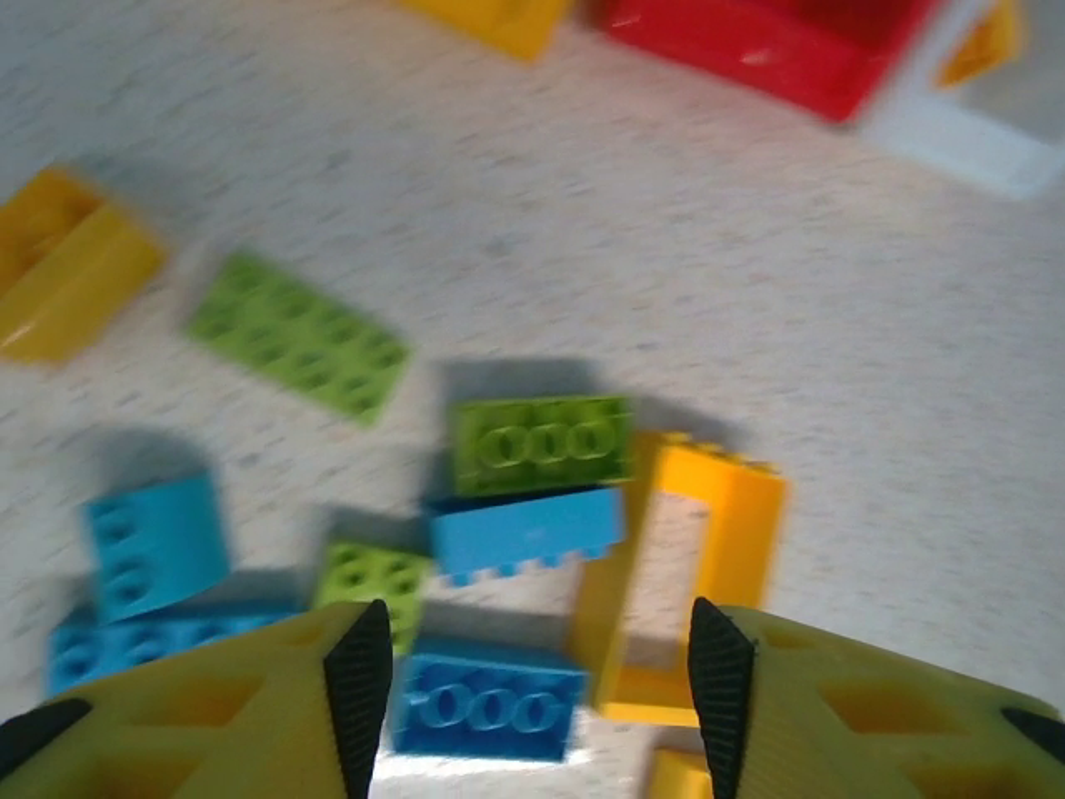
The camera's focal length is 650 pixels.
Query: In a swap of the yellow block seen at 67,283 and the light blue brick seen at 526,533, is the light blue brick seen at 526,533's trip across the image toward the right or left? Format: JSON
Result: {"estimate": "left"}
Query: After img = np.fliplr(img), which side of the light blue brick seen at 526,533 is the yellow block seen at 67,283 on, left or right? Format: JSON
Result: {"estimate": "right"}
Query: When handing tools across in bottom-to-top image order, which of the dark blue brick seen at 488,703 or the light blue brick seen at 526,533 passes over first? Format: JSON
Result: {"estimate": "the dark blue brick"}
